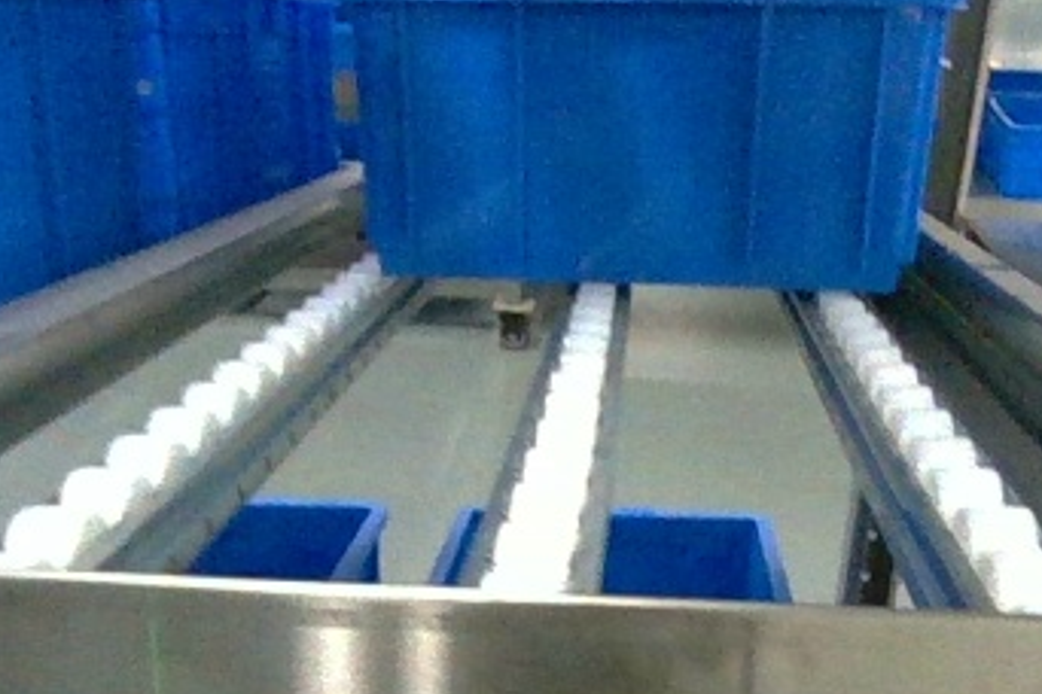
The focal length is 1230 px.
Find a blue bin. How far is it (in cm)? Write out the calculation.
Position in the image: (565, 126)
Endpoints: (364, 127), (928, 137)
Apparent size = √((928 - 364)² + (137 - 127)²) = 564 px
Actual size ≈ 32.3 cm
Distance from the camera = focal length × actual size / apparent size = 1230 × 32.3 / 564 = 70.4 cm
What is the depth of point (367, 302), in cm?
73.0
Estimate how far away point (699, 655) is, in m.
0.267
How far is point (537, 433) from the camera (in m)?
0.469
